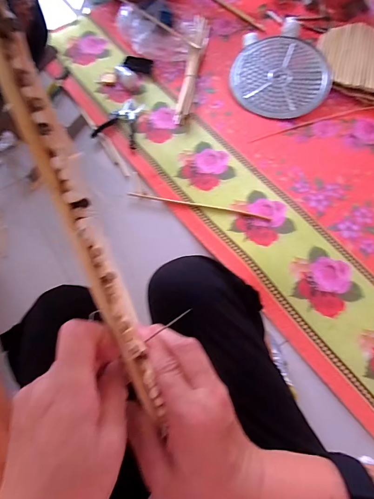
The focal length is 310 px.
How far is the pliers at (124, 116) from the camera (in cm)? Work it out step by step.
Edges: (143, 105), (131, 149)
Physical size across the view ≈ 14.4 cm
Size in the image = sqrt((143 - 131)^2 + (149 - 105)^2) = 46 px
Distance = focal length * physical size / size in the image = 310 * 14.4 / 46 = 97.0 cm
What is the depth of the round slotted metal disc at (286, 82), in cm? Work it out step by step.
Edges: (229, 78), (331, 79)
Physical size across the view ≈ 34.1 cm
Size in the image = sqrt((331 - 229)^2 + (79 - 78)^2) = 102 px
Distance = focal length * physical size / size in the image = 310 * 34.1 / 102 = 103.6 cm
